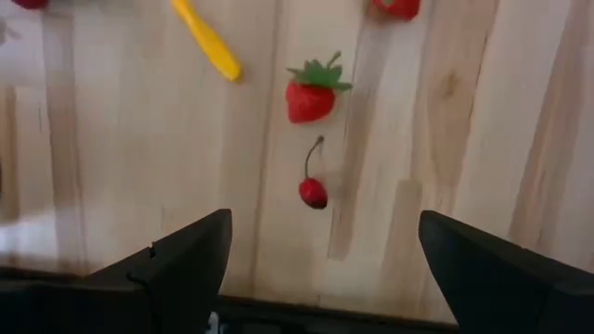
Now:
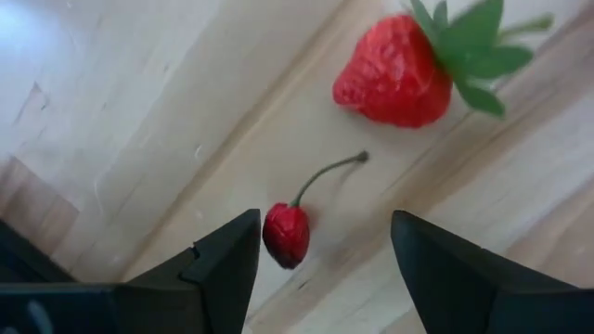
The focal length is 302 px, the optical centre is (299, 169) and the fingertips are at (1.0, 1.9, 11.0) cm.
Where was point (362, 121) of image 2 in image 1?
[309, 124]
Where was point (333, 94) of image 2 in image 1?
[289, 121]
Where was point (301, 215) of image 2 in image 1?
[313, 181]
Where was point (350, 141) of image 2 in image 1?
[310, 136]
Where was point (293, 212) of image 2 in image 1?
[308, 179]
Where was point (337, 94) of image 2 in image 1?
[290, 120]
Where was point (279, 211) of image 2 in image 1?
[301, 185]
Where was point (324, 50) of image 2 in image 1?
[275, 107]
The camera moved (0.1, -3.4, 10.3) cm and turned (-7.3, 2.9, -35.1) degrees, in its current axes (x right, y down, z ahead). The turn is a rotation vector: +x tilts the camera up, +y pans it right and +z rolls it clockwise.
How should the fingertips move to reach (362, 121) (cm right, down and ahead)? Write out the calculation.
Match in image 1: (309, 124)
Lens distortion: small
Corrected for the turn = (309, 124) rotated by (7.3, -2.9, 35.1) degrees = (331, 96)
Parallax in x = 331 - 362 = -31 px
Pixels from centre = 331 - 299 = 32 px
Depth = (focal length × move right - pixels from centre × move ahead) / parallax = (302 × 0.1 - 32 × 10.3) / (-31) = (30.2 - 329.6) / (-31) = -299.4 / (-31) = 9.7 cm
Right of the camera = (x - centre x) × depth / focal length = (362 - 299) × 9.7 / 302 = 2.0 cm
Down from the camera = (y - centre y) × depth / focal length = (121 - 169) × 9.7 / 302 = -1.5 cm
From the fingertips = (right, down, depth) - fingertips = (2.0, -1.5, 9.7) - (1.0, 1.9, 11.0) = (1.0, -3.4, -1.3) cm
Would closing now pinch that exact spot? no
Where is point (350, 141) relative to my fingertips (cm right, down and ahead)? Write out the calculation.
Match in image 1: (310, 136)
Lens distortion: small
Corrected for the turn = (310, 136) rotated by (7.3, -2.9, 35.1) degrees = (325, 107)
Parallax in y = 107 - 141 = -34 px
Pixels from centre = 107 - 169 = -62 px
Depth = (focal length × move down - pixels from centre × move ahead) / parallax = (302 × (-3.4) - (-62) × 10.3) / (-34) = (-1026.8 - (-638.6)) / (-34) = -388.2 / (-34) = 11.4 cm
Right of the camera = (x - centre x) × depth / focal length = (350 - 299) × 11.4 / 302 = 1.9 cm
Down from the camera = (y - centre y) × depth / focal length = (141 - 169) × 11.4 / 302 = -1.1 cm
From the fingertips = (right, down, depth) - fingertips = (1.9, -1.1, 11.4) - (1.0, 1.9, 11.0) = (0.9, -3.0, 0.4) cm
Would closing now pinch that exact spot? no
